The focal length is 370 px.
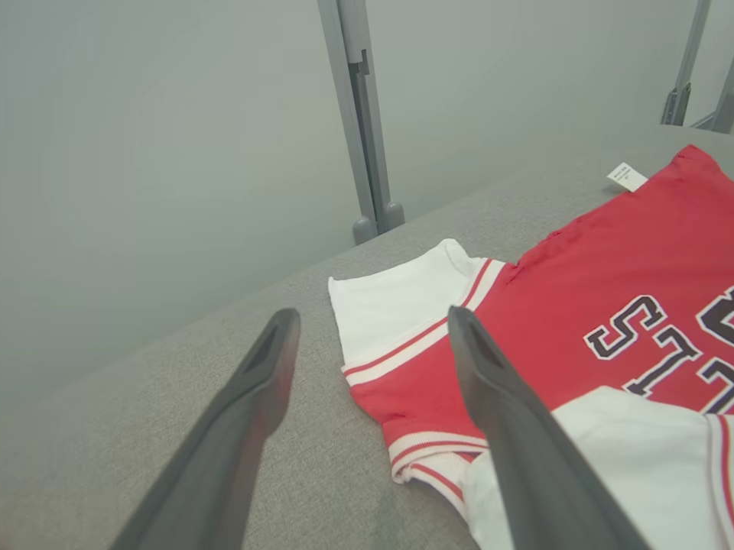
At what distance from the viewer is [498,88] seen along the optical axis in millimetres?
709

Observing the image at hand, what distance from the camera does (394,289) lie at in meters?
0.308

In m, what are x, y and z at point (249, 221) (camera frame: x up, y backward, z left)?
(0.083, -0.592, 0.181)

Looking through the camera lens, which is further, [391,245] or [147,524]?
[391,245]

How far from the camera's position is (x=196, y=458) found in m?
0.062

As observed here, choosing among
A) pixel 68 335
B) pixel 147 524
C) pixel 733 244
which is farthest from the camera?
pixel 68 335

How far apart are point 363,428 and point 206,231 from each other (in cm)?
44.7

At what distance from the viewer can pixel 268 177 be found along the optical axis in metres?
0.578

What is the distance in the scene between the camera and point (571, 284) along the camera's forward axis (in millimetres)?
267

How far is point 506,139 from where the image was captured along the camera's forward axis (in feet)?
2.566

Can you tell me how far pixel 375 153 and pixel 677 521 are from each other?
61.6cm

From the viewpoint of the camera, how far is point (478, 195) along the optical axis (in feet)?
1.476

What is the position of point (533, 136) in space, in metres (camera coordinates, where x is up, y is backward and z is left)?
(0.306, -0.818, -0.367)

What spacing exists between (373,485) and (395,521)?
0.069 ft

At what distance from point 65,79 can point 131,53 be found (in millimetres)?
75

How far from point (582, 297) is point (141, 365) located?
352 mm

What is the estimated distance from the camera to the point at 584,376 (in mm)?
211

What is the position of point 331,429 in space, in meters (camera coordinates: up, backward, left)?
(-0.092, -0.219, 0.021)

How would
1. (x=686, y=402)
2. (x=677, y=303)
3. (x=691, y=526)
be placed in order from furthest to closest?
(x=677, y=303), (x=686, y=402), (x=691, y=526)

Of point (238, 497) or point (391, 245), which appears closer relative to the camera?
point (238, 497)

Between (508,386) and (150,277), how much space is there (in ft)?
1.923

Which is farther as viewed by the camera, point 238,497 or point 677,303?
point 677,303

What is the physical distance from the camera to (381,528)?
6.78 inches
